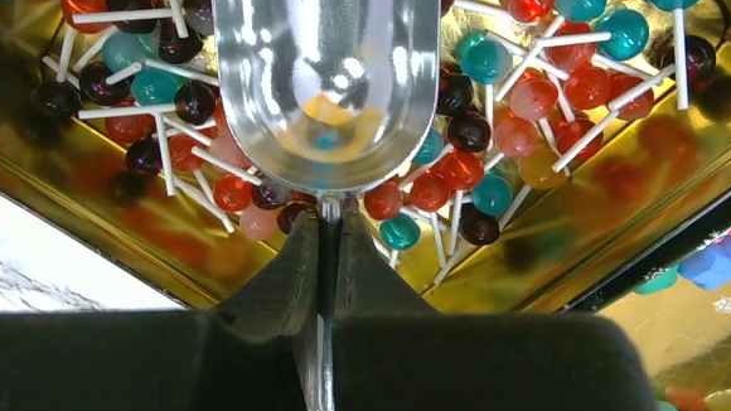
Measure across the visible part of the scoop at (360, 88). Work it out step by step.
True size: about 5.5 cm
Opposite edges: (221, 88), (436, 88)
Apparent size = 436 - 221 = 215 px
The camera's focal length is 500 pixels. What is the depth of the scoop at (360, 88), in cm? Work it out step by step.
Distance = focal length * true size / apparent size = 500 * 5.5 / 215 = 12.8 cm
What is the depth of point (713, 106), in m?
0.146
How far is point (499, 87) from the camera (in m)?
0.159
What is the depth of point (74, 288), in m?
0.228
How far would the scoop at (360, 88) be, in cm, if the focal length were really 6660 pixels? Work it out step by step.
Distance = focal length * true size / apparent size = 6660 * 5.5 / 215 = 170.4 cm
